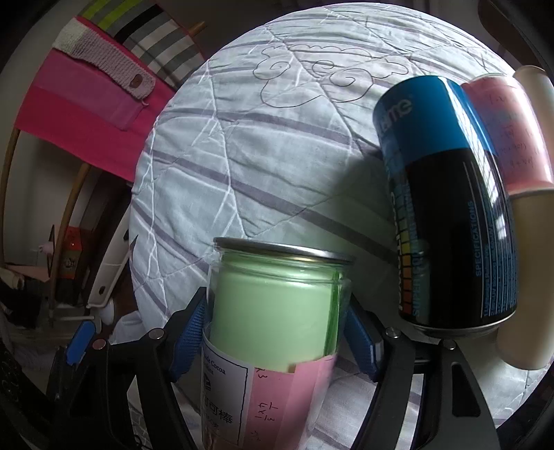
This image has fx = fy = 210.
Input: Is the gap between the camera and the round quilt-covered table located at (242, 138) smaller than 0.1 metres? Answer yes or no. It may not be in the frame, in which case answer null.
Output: no
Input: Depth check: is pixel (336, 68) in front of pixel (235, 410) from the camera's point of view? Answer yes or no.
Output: no
